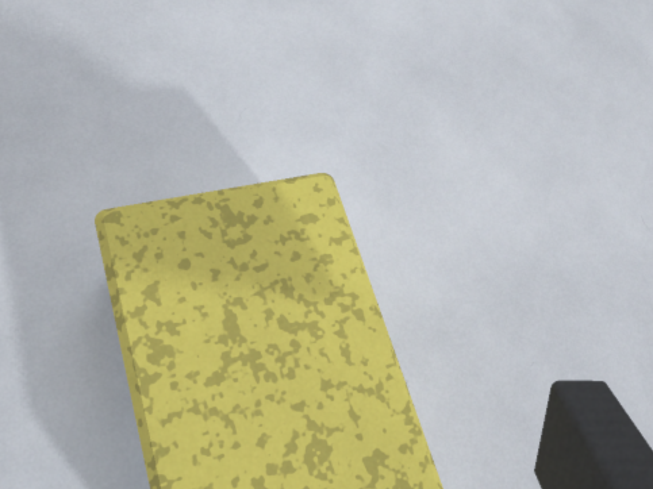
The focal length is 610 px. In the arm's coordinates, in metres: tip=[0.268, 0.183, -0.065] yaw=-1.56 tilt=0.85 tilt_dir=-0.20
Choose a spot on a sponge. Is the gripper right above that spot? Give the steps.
Sponge: pixel (268, 385)
Spot straight below the gripper: (245, 440)
Error right in the image ≈ 0.004 m
Error up in the image ≈ 0.011 m
Image right, in the arm's axes = (cos(yaw), sin(yaw)) = (cos(-1.56), sin(-1.56)) = (0.011, -1.000)
Image up, in the arm's axes = (-sin(yaw), cos(yaw)) = (1.000, 0.011)
Move = error right × image right + error up × image up = 0.004 × (0.011, -1.000) + 0.011 × (1.000, 0.011) = (0.011, -0.004) m
Target = tip + move = (0.268, 0.183) + (0.011, -0.004) = (0.279, 0.179) m
Length of the move = √(0.011² + (-0.004)²) = 0.012 m
Lined up (within 0.02 m)? 0.012 < 0.02, so yes
